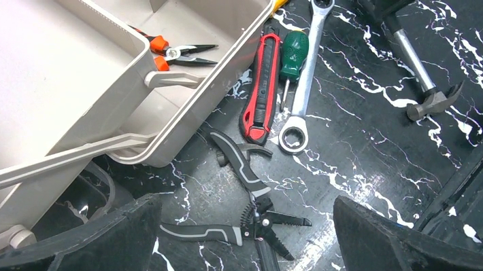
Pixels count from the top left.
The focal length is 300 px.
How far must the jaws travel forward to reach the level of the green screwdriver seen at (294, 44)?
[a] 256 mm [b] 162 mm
a

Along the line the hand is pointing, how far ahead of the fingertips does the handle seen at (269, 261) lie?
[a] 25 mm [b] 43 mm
b

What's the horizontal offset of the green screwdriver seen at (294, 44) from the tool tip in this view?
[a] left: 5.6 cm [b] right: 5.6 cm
b

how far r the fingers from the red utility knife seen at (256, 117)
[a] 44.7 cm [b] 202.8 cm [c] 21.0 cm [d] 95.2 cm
c

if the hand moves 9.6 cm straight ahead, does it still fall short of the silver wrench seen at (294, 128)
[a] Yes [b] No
a

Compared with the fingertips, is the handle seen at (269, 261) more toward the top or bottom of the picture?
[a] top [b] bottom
b

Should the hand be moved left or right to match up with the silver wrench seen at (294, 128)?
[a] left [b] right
b

